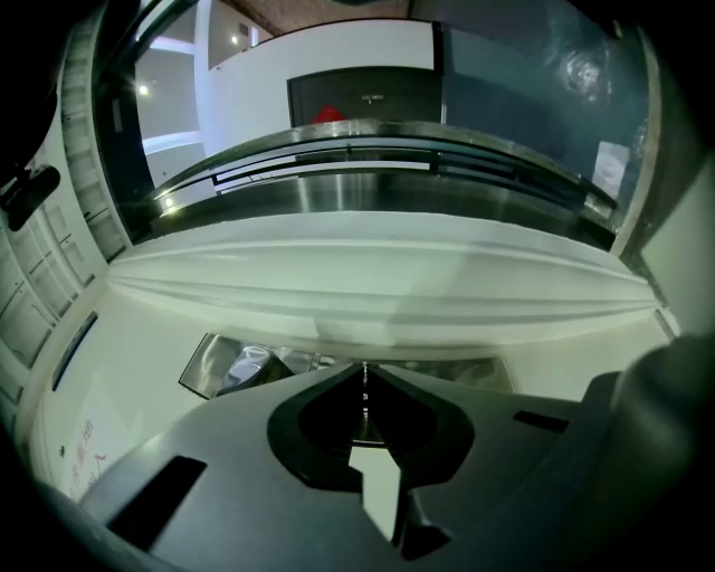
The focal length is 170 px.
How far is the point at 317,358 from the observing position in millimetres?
139

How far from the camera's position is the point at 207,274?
18.2cm

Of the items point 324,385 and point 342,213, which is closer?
point 324,385

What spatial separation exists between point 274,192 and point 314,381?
43.5 centimetres

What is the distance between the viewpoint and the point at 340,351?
5.91 inches

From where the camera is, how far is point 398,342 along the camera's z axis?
14.2 cm

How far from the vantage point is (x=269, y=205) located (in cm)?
38.1

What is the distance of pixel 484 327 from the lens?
0.421ft

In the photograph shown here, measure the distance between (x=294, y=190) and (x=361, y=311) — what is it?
0.358 meters

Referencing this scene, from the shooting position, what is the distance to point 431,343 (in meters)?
0.138

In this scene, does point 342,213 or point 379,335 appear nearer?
point 379,335

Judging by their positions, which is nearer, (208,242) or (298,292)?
(298,292)

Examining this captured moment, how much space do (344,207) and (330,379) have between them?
1.229 ft

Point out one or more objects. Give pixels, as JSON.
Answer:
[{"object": "key", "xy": [363, 393]}, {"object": "lock plate", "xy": [234, 366]}]

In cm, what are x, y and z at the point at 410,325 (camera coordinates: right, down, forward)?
(4.3, 3.6, 13.8)

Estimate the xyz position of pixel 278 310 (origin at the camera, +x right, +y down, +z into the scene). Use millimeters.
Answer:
(-79, 26, 154)

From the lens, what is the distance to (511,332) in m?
0.125

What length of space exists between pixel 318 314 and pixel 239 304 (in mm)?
95
